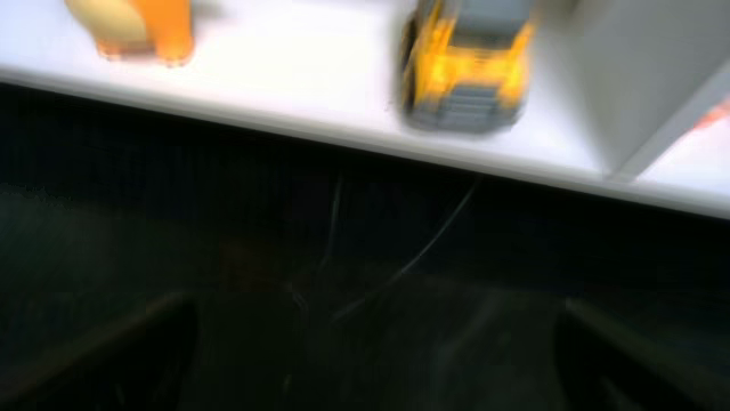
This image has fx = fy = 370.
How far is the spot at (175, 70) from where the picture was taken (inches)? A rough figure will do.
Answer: around 9 inches
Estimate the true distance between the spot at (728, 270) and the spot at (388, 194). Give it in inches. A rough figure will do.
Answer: around 11 inches
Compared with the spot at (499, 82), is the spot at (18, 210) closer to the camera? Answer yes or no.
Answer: no
